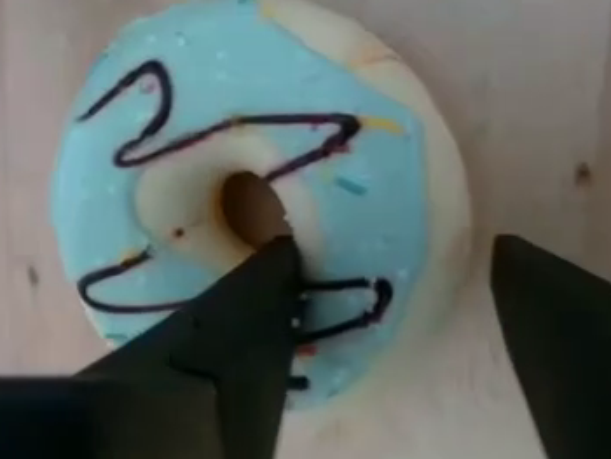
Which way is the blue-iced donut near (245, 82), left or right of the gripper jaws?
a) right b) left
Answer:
b)
